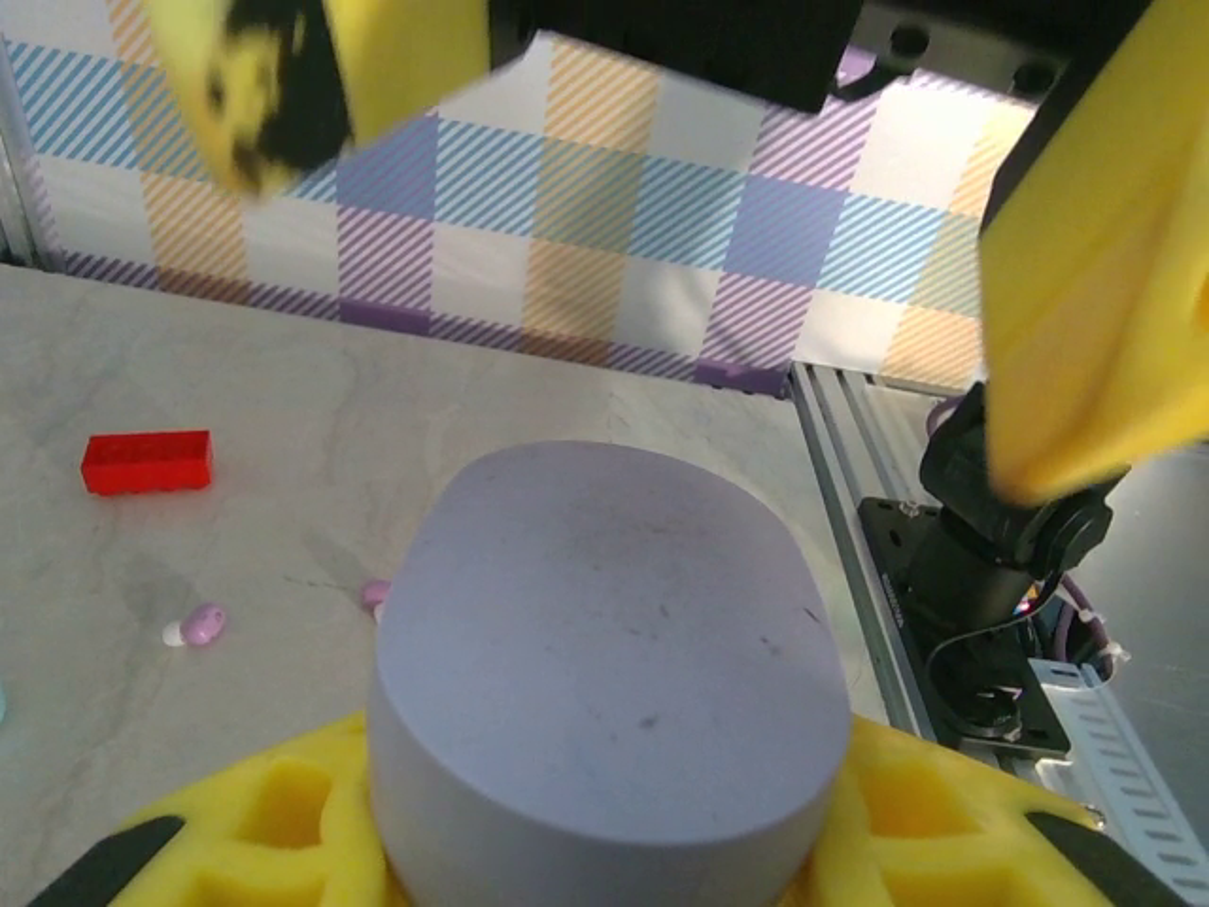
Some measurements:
The real width of the red block is roughly 3 cm.
Between the red block and the lavender oval plastic charging case, the greater distance from the camera belongs to the red block.
The distance separating the lavender oval plastic charging case seen at <611, 718> and the red block seen at <157, 462> is roughly 45 cm.
